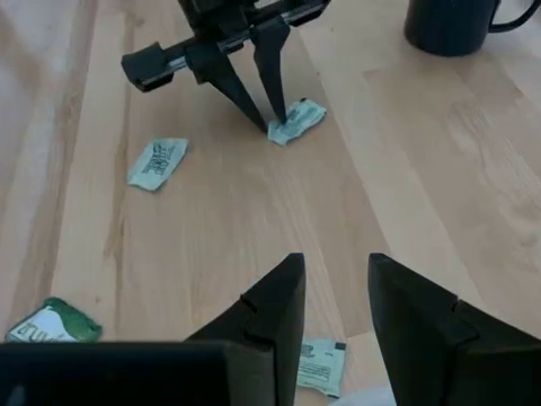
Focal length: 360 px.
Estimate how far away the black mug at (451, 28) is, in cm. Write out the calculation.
Physical span ~ 11.5 cm
Opposite edges: (405, 28), (516, 28)
Span in the image = 516 - 405 = 111 px
Distance = focal length * physical span / span in the image = 360 * 11.5 / 111 = 37.3 cm
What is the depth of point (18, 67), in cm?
38.8
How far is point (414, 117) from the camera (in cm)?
33.3
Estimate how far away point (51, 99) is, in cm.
35.6
